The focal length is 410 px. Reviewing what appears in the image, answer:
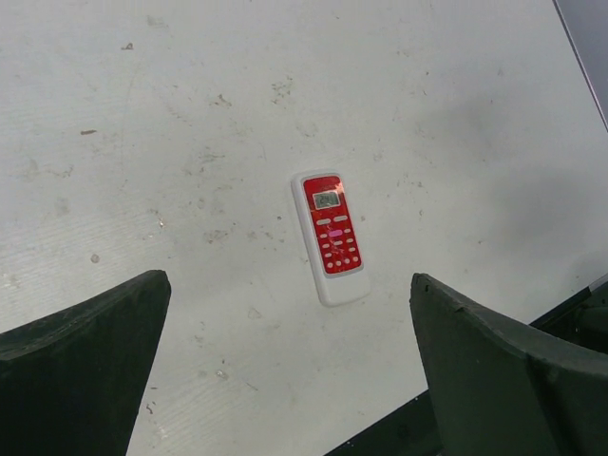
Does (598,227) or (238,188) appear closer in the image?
(238,188)

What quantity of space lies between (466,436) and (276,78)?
402mm

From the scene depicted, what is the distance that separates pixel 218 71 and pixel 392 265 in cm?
27.0

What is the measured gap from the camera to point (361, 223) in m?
0.44

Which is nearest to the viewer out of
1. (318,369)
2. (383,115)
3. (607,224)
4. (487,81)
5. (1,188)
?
(1,188)

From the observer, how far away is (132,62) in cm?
38.0

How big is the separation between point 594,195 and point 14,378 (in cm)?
71.7

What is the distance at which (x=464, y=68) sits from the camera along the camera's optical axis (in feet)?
1.79

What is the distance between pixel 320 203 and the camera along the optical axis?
0.41m

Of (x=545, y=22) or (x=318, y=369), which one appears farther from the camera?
(x=545, y=22)

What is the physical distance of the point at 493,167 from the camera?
53.2cm

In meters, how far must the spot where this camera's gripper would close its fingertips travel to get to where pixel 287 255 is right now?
0.25

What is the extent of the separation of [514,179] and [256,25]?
0.38 meters

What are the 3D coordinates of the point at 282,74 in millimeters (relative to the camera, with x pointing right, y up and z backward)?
(-23, 163, -439)

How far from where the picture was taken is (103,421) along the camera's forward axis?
0.334 feet

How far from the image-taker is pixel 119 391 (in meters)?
0.11

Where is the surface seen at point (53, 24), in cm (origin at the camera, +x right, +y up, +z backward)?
(-22.0, 17.9, -35.9)

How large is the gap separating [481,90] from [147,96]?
42.3 cm

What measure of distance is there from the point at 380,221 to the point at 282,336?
16.4 centimetres

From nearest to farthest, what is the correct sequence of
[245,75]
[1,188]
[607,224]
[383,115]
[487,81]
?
[1,188] → [245,75] → [383,115] → [487,81] → [607,224]

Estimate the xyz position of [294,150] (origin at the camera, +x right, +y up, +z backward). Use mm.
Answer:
(-10, 80, -427)

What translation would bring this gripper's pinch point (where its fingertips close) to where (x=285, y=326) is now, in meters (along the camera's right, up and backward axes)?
(-0.012, -0.074, -0.238)

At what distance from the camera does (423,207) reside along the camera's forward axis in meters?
0.48

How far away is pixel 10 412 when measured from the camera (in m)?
0.07

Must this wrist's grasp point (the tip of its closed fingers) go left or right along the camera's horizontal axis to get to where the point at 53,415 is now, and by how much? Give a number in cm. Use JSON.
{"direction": "left", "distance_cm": 4.5}

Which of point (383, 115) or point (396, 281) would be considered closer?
point (396, 281)

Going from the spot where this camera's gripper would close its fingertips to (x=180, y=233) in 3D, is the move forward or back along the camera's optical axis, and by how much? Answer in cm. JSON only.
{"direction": "forward", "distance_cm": 21.8}
